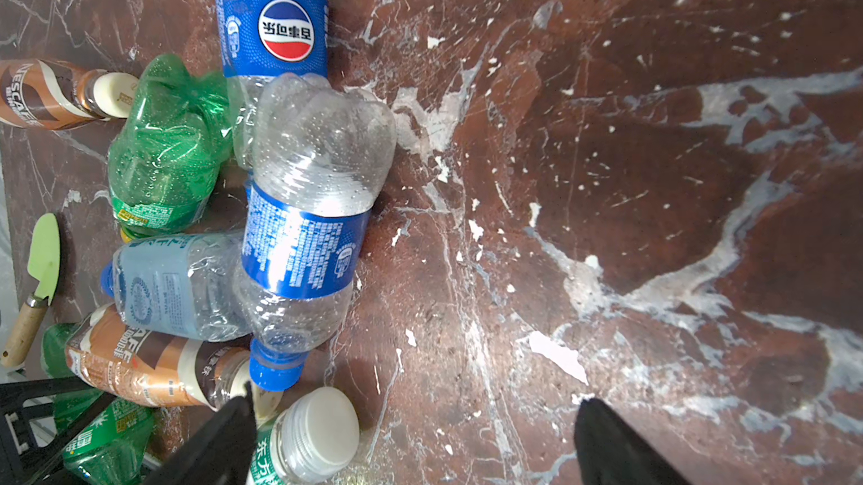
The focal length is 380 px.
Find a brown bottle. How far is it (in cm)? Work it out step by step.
Position in the image: (34, 94)
Endpoints: (54, 129), (59, 62)
Size in the image = sqrt((59 - 54)**2 + (129 - 62)**2) = 67 px
Physical size ~ 5.3 cm
Depth = focal length * physical size / size in the image = 380 * 5.3 / 67 = 30.1 cm
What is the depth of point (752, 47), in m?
0.127
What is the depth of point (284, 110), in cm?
15.3
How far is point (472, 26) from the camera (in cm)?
17.5
